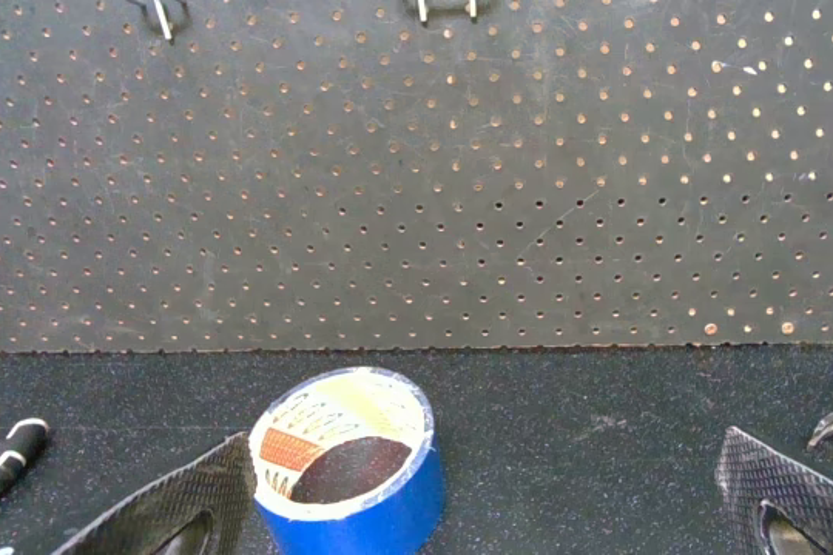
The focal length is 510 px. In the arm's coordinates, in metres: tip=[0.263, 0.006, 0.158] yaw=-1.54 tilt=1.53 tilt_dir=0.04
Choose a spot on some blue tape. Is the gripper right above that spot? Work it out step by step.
Blue tape: at (349, 461)
Where the gripper would land: below the picture
Error right in the picture ≈ -0.088 m
Error up in the picture ≈ 0.122 m
Picture right, in the arm's axes = (cos(yaw), sin(yaw)) = (cos(-1.54), sin(-1.54)) = (0.031, -1.000)
Picture up, in the arm's axes = (-sin(yaw), cos(yaw)) = (1.000, 0.031)
Move = error right × picture right + error up × picture up = -0.088 × (0.031, -1.000) + 0.122 × (1.000, 0.031) = (0.119, 0.092) m
Goal = tip + move = (0.263, 0.006) + (0.119, 0.092) = (0.382, 0.098) m
Length of the move = √(0.119² + 0.092²) = 0.150 m
Lined up (within 0.02 m)? 0.150 ≥ 0.02, so no
